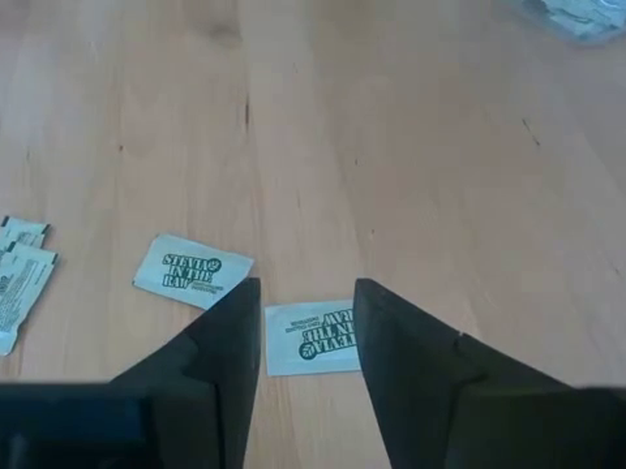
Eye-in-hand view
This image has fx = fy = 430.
| end effector to the sachet axial | 84 mm |
| sideways move to the sachet | Right 12 mm |
